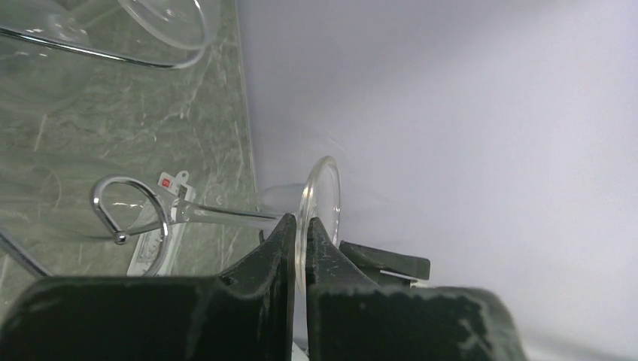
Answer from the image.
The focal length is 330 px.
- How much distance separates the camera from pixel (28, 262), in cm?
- about 36.9 centimeters
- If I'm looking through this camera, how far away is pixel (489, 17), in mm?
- about 593 millimeters
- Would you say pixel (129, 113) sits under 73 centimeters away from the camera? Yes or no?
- yes
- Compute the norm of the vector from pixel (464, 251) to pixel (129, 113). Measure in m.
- about 0.689 meters
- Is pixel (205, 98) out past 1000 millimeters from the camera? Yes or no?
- no
